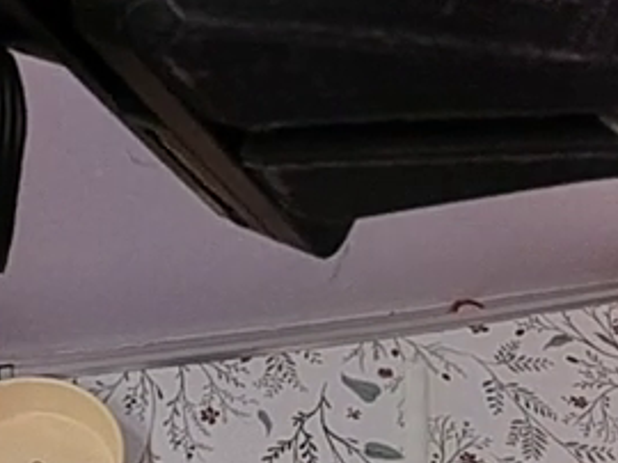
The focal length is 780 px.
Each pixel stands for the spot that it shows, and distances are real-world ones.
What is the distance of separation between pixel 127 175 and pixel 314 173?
474 mm

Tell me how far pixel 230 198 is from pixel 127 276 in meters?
0.51

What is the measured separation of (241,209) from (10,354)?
55.0cm

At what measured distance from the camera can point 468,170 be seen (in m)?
0.09

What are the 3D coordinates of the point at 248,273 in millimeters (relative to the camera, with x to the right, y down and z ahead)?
(-49, 34, 637)

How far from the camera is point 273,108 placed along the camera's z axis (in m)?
0.08

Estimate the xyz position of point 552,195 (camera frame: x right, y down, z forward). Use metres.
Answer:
(0.219, -0.032, 0.680)

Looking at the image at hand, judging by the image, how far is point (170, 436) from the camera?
0.52 metres

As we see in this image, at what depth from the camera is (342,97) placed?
0.266 feet

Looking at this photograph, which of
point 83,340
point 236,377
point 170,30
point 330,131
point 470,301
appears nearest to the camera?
point 170,30

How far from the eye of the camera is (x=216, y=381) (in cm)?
56.2

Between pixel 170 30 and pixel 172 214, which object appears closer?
pixel 170 30

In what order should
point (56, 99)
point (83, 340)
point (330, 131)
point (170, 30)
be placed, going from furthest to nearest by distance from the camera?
point (83, 340)
point (56, 99)
point (330, 131)
point (170, 30)

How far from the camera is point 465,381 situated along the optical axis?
1.911 ft

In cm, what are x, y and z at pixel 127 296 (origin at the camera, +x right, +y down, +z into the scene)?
(-14.7, 5.2, 61.8)

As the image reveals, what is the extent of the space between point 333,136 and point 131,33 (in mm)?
31

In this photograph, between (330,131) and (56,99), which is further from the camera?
(56,99)

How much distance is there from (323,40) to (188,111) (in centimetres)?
2.3

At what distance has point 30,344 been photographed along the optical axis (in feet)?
2.03

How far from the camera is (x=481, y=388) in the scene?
57.8 centimetres

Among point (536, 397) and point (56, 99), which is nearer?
point (56, 99)

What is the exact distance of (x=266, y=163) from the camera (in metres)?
0.10

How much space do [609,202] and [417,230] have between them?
20.1 centimetres
